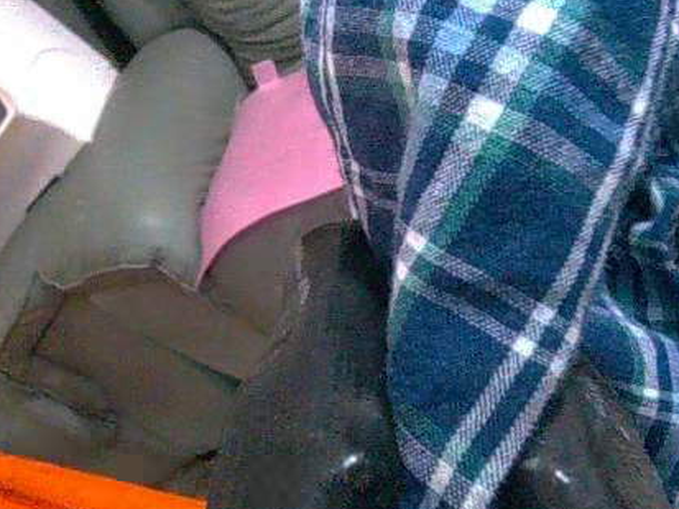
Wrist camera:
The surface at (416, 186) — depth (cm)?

About 6.1cm.

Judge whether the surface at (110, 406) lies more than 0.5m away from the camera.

Yes.

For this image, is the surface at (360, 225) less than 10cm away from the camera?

Yes.

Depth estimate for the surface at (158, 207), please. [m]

About 0.845m.

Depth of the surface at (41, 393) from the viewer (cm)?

About 100.1cm.

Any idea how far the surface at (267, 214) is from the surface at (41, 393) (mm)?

About 490mm.

